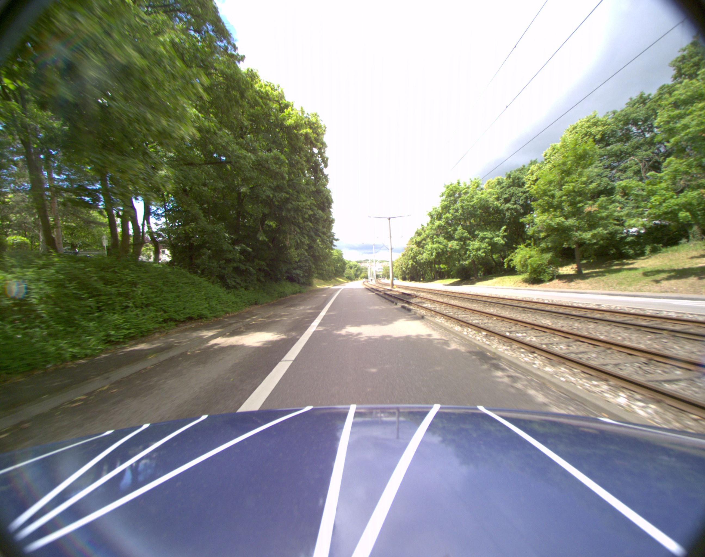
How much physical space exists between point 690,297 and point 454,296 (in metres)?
10.3

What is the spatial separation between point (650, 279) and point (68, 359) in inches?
1021

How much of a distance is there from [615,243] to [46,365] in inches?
1496

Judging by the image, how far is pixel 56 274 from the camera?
19.7 ft

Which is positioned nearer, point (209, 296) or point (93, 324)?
point (93, 324)

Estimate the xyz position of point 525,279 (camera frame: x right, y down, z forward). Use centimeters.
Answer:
(1745, -13, 2513)

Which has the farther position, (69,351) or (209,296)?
(209,296)

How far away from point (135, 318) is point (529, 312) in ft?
43.2

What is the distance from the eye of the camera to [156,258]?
1240 cm

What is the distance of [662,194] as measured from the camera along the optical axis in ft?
42.7

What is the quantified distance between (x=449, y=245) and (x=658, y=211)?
19.7 m

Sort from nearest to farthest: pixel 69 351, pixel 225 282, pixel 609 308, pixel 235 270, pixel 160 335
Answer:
pixel 69 351 → pixel 160 335 → pixel 609 308 → pixel 225 282 → pixel 235 270

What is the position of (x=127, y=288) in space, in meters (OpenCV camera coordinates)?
(-6.59, 0.21, 7.21)

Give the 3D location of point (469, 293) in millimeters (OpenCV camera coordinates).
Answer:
(8852, 953, 19049)

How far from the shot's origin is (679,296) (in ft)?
39.8

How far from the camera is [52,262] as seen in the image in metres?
6.76

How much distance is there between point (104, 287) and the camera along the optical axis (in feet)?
22.7

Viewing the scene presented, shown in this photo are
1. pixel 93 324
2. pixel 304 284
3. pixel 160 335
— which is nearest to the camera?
pixel 93 324

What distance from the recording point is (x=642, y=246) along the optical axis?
2360 centimetres

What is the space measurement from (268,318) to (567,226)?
21.6 meters

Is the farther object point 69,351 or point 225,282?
point 225,282

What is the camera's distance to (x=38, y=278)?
5.83m

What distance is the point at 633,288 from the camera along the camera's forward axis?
14.9 metres
